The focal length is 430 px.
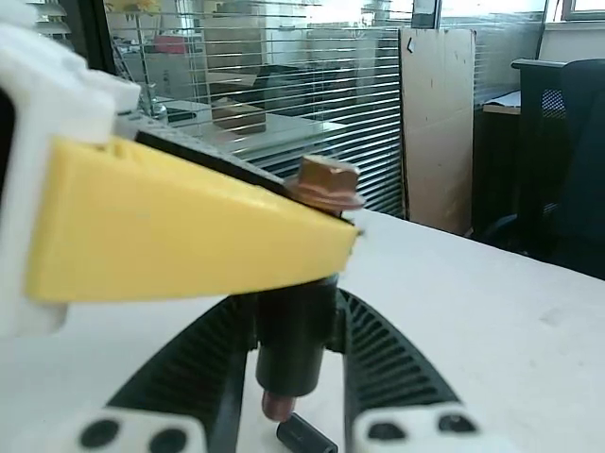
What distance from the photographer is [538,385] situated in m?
0.316

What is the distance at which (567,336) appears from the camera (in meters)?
0.367

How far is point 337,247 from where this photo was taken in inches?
4.44

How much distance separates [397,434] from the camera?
74 mm

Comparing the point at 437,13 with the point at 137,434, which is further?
the point at 437,13

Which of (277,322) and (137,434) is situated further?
(277,322)

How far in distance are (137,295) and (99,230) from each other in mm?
14

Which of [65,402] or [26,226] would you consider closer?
[26,226]

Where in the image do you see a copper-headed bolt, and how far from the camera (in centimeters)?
(326, 184), 11.3 centimeters

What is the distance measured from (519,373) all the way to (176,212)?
33.2cm

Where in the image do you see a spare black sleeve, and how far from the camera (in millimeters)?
(307, 437), 261 millimeters

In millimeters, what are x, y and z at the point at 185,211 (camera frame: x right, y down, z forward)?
(-23, -3, 77)

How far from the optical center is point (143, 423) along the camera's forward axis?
0.074 m

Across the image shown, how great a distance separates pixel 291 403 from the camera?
0.132 metres

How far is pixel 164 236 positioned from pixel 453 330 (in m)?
0.342

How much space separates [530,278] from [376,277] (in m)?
0.161

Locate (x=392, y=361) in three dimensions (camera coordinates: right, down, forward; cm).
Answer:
(1.8, 3.0, 9.6)

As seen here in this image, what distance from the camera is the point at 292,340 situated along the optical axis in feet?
0.403

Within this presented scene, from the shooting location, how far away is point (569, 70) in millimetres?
582
